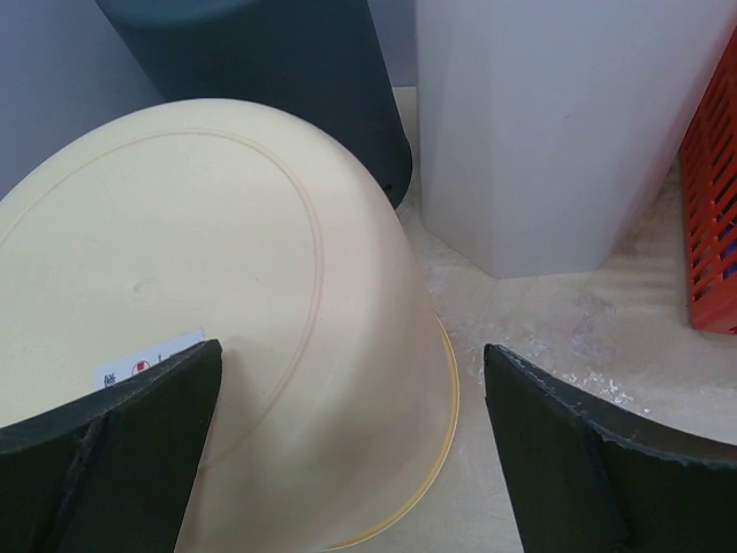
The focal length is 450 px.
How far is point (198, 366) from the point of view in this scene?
12.7 cm

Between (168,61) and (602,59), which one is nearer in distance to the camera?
(602,59)

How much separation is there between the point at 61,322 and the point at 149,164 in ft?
0.22

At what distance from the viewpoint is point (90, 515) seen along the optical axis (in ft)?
0.26

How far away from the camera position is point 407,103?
19.56 inches

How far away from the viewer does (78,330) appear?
160 millimetres

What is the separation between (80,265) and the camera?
6.63 inches

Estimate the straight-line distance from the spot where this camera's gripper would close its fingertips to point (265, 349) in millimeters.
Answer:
28

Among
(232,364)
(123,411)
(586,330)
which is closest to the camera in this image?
(123,411)

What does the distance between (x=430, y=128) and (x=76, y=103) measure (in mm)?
253

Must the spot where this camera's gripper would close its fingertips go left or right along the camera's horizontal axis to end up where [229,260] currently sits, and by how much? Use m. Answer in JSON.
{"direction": "left", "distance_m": 0.041}

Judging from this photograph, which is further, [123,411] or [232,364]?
[232,364]

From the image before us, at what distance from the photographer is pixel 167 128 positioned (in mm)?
180

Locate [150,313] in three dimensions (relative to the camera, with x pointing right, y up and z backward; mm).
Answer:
(-78, -12, -154)

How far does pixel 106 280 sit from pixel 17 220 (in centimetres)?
5.9

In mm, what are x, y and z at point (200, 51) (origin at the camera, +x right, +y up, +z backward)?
(-93, 122, -237)

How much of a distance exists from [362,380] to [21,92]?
305 millimetres

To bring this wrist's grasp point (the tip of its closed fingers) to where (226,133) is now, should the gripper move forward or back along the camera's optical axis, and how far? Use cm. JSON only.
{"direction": "forward", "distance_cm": 2.3}

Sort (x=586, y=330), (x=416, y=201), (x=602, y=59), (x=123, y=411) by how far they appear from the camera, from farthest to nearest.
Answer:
(x=416, y=201) → (x=586, y=330) → (x=602, y=59) → (x=123, y=411)

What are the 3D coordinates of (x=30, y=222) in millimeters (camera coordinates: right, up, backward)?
(-141, 23, -182)

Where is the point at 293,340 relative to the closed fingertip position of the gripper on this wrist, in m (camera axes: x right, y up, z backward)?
(-0.017, 0.006, 0.012)

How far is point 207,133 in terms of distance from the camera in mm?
174

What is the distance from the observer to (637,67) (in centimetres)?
21.1

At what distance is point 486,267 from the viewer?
1.294 feet

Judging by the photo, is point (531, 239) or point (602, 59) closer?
point (602, 59)

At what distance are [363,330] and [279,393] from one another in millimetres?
31

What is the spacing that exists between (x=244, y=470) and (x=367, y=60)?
0.28 meters
